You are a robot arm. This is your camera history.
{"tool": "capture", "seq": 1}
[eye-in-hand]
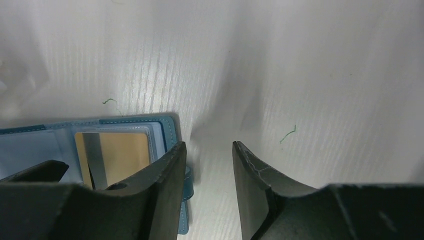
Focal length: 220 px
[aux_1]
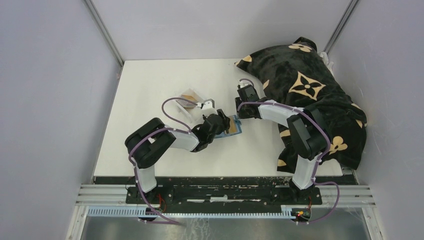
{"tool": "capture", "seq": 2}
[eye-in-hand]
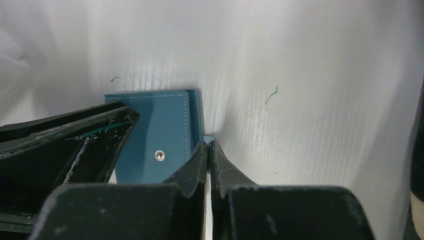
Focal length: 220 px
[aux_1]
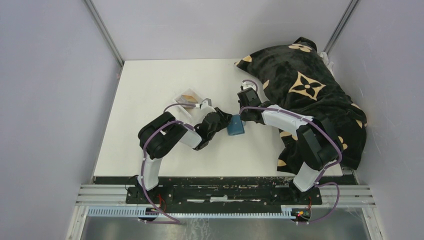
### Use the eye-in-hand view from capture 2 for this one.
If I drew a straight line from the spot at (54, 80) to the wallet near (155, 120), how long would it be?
Approximately 0.100 m

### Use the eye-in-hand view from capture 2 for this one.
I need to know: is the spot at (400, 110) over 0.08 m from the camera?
Yes

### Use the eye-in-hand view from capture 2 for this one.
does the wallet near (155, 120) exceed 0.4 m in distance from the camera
No

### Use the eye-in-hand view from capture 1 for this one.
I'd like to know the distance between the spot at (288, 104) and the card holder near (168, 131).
Approximately 0.089 m

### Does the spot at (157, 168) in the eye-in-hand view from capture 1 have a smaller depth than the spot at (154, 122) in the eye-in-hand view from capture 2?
Yes

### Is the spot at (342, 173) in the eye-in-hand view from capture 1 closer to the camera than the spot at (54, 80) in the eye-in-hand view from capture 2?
Yes

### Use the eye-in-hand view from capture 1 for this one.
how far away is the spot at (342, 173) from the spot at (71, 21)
Approximately 0.226 m

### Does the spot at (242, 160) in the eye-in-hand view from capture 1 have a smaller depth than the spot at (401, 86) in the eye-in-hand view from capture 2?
Yes

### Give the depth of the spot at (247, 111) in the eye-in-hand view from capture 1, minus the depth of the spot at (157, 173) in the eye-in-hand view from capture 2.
-0.029 m

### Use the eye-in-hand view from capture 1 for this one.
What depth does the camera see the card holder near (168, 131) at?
Approximately 0.157 m

